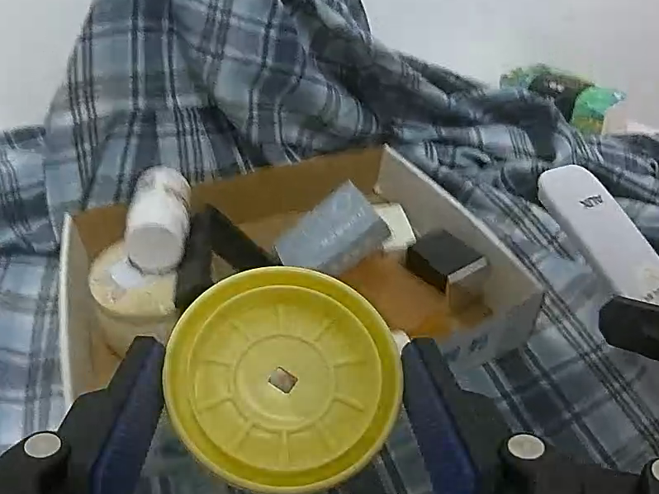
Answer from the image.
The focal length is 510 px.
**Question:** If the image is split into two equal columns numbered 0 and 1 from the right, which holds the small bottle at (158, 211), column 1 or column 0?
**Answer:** column 1

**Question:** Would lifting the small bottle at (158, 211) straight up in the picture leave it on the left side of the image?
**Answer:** yes

